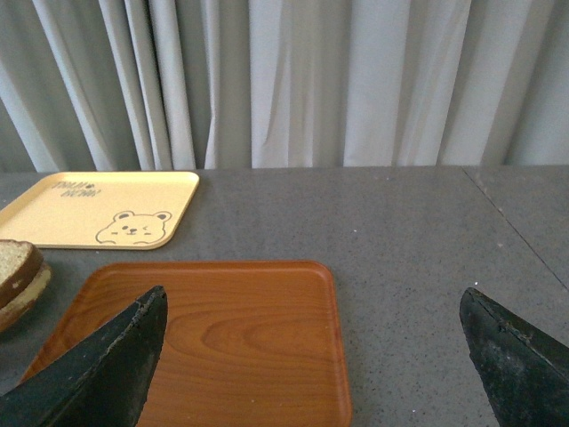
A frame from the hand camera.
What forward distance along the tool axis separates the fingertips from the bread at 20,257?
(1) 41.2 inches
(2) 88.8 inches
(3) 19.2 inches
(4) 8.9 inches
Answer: 4
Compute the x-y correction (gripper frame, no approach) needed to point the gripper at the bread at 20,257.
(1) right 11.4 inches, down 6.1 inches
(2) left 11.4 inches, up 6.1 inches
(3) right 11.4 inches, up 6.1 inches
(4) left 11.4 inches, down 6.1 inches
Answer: 4
